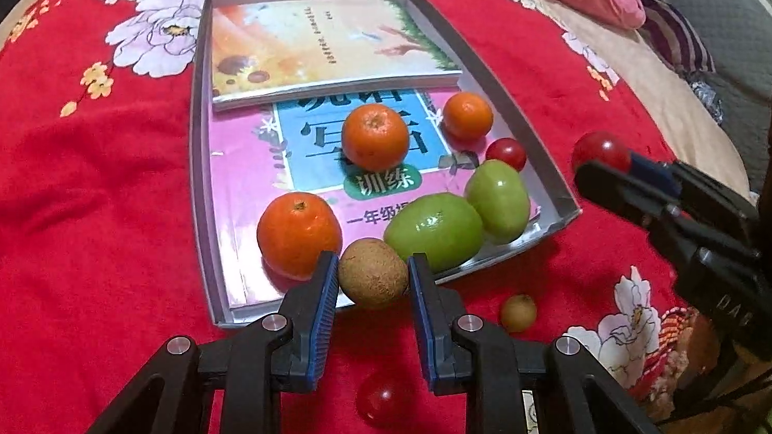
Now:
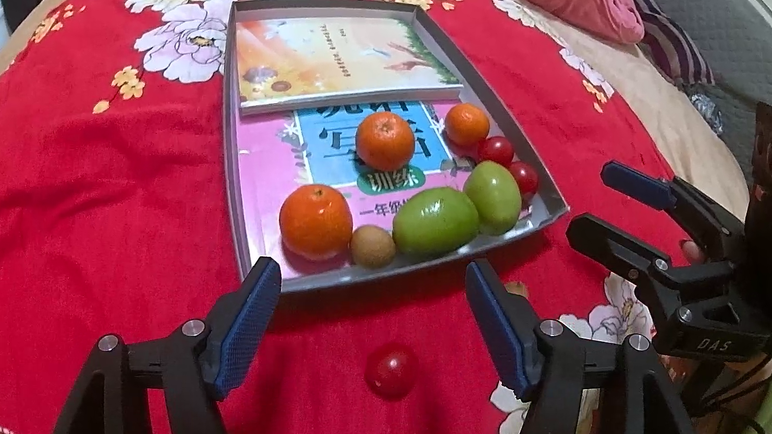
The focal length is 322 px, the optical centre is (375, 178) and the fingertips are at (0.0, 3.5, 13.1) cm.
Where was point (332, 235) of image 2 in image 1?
[317, 251]
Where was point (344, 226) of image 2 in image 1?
[331, 240]
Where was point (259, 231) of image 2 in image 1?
[233, 246]
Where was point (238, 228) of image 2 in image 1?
[208, 244]
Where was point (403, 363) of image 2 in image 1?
[398, 394]
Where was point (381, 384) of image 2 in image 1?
[373, 417]
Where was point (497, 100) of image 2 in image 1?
[500, 88]
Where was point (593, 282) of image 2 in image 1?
[603, 290]
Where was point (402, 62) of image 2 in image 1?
[394, 47]
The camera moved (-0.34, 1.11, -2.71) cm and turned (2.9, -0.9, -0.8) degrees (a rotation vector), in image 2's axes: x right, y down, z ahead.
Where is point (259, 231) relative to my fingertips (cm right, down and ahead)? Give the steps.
In image 1: (233, 246)
Lens distortion: too large to triangulate
Depth by eye ≈ 18.4 cm
Right of the camera ≈ -7.0 cm
Down from the camera ≈ 3.2 cm
From the fingertips = (right, down, depth) − fingertips = (-7.0, 3.2, 18.4) − (0.0, 3.5, 13.1) = (-7.0, -0.3, 5.3) cm
Between the fingers? no
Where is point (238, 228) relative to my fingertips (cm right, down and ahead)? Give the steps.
In image 1: (208, 244)
Lens distortion: too large to triangulate
Depth by eye ≈ 16.1 cm
Right of the camera ≈ -7.4 cm
Down from the camera ≈ 2.7 cm
From the fingertips = (right, down, depth) − fingertips = (-7.4, 2.7, 16.1) − (0.0, 3.5, 13.1) = (-7.4, -0.8, 3.0) cm
Between the fingers? no
